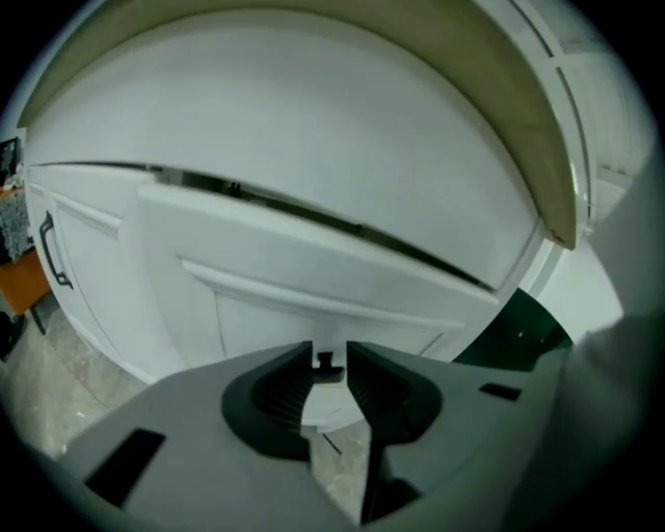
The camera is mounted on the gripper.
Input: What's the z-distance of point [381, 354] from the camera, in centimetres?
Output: 7.3 cm
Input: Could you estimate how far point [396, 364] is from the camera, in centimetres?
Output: 6.1 cm
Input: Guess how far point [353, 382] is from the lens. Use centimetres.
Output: 9.2 cm
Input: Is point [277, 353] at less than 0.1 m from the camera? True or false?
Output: True
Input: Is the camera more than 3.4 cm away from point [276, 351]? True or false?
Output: True
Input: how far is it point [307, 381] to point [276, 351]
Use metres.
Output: 0.035 m
